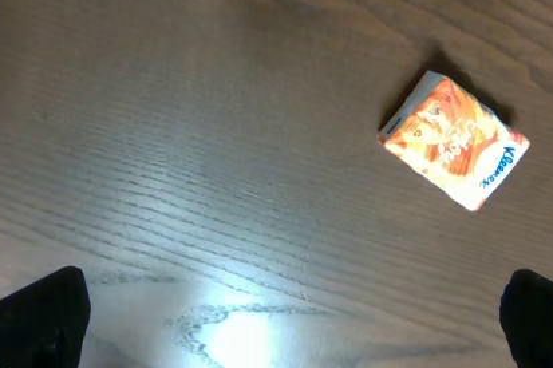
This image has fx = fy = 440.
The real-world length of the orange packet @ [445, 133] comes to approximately 7.4 cm.
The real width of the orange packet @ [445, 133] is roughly 5.2 cm.
